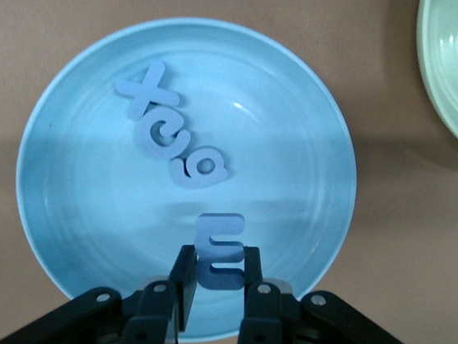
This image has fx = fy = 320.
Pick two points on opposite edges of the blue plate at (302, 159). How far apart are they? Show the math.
Physical span ≈ 19.0 cm
Opposite edges: (18, 158), (354, 158)
Apparent span = 354 - 18 = 336 px
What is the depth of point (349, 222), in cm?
19.7
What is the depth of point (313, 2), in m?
0.20
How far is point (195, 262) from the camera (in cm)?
15.4
